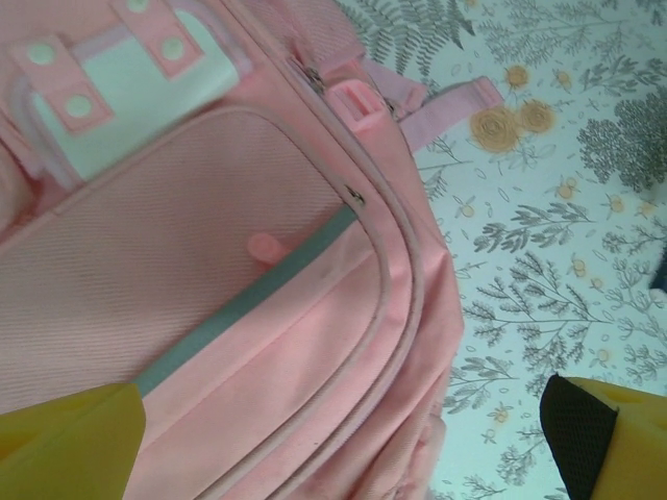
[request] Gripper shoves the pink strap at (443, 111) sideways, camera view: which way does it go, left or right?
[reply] Right
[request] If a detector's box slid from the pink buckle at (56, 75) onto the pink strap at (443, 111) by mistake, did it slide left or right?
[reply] Right
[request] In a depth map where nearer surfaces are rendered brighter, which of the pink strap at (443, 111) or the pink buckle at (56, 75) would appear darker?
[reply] The pink strap
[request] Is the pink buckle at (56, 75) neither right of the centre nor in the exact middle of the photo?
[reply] Yes
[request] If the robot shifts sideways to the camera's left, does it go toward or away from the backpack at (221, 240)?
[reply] Toward
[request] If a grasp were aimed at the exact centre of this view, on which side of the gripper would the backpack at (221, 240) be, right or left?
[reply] Left
